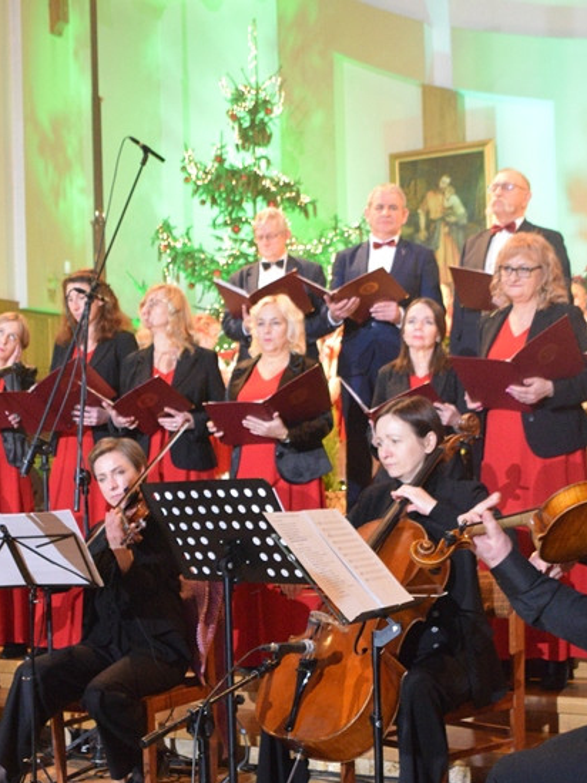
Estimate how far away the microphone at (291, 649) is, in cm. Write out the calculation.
Edges: (265, 649), (312, 642)
Physical size parallel to the image plane: about 11.7 cm
Apparent size = sqrt((312 - 265)^2 + (649 - 642)^2) = 48 px
Focal length: about 1270 px
Distance from the camera = focal length * physical size / apparent size = 1270 * 11.7 / 48 = 309.6 cm
